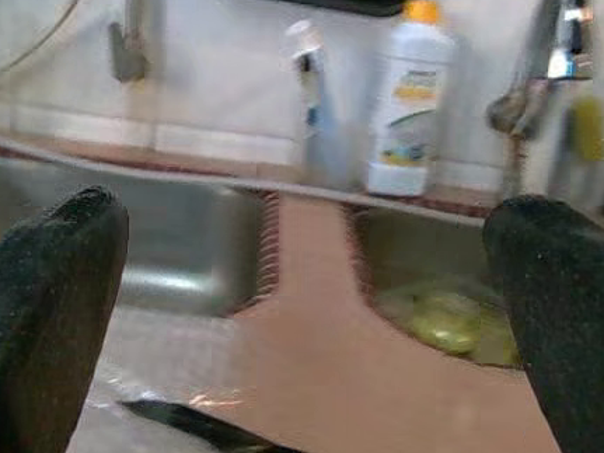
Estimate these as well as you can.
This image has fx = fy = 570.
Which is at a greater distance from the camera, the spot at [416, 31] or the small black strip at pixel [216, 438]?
spot at [416, 31]
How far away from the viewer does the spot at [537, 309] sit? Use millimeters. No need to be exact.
91
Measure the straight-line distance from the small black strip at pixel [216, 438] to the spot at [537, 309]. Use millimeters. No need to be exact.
210
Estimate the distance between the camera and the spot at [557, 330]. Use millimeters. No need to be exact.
86
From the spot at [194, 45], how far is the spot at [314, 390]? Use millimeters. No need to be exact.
498
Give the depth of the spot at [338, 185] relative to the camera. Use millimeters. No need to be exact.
640
